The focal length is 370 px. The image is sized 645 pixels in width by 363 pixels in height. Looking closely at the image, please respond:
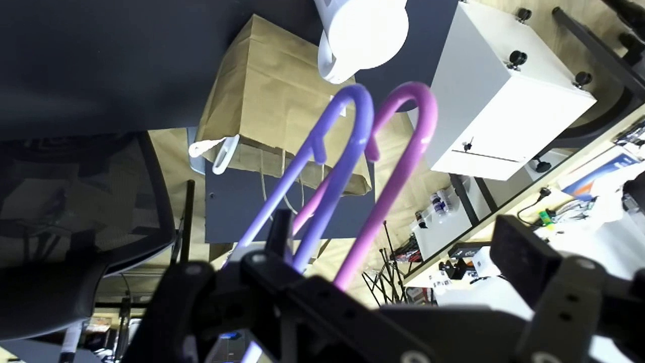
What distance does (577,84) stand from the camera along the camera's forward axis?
1.333 meters

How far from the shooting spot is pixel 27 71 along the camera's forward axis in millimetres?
710

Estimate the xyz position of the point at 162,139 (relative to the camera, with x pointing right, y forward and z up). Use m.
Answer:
(-0.827, 1.884, 0.225)

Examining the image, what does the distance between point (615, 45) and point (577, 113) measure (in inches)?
31.64

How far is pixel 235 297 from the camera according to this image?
0.112m

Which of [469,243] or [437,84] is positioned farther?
[469,243]

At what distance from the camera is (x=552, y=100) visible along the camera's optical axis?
128.2cm

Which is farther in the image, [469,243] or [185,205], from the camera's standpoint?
[185,205]

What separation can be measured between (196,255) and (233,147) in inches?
94.94

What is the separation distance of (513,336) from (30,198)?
3.847ft

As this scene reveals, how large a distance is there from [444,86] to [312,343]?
149.8 cm

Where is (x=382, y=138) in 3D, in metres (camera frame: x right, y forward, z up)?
(0.329, 2.102, 0.257)

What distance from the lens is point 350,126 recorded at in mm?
688

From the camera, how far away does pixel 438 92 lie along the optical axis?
1.486m

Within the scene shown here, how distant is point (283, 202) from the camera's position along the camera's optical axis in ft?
3.051

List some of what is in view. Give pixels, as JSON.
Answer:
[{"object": "pink hanger", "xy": [383, 211]}, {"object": "purple hanger", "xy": [327, 206]}]

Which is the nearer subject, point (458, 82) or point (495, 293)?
point (458, 82)

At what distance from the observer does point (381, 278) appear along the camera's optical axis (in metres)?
3.577
